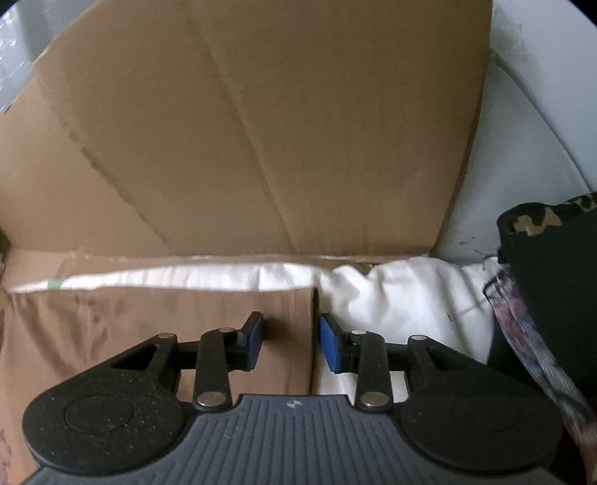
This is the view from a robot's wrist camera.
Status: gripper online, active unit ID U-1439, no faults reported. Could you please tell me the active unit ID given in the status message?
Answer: U-1439
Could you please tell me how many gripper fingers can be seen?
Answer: There are two gripper fingers.
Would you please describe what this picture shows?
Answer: A black two-fingered gripper is held over brown and white cloth, with a large piece of brown cardboard behind and dark fabric on the right.
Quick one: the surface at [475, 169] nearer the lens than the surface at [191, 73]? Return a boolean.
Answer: False
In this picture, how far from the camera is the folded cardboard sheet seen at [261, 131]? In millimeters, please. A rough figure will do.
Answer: 122mm.
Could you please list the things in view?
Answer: Cardboard, brown cloth, white cloth, dark fabric, black gripper
